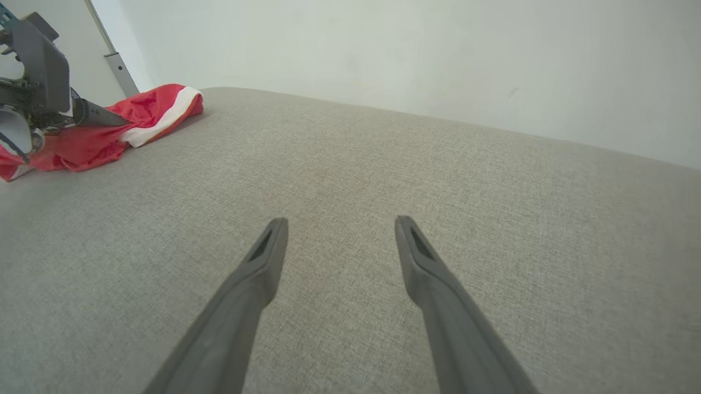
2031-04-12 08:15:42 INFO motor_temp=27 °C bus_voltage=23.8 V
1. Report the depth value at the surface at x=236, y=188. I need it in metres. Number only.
0.230
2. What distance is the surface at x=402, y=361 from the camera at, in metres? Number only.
0.128
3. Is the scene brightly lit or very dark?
The scene is brightly lit.
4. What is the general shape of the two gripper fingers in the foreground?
Long and narrow, with rounded tips
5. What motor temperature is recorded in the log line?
The recorded motor temperature is 27 °C.
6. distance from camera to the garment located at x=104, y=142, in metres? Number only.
0.294
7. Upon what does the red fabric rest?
The red fabric rests on the grey-beige surface.
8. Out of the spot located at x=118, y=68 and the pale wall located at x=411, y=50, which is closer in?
pale wall
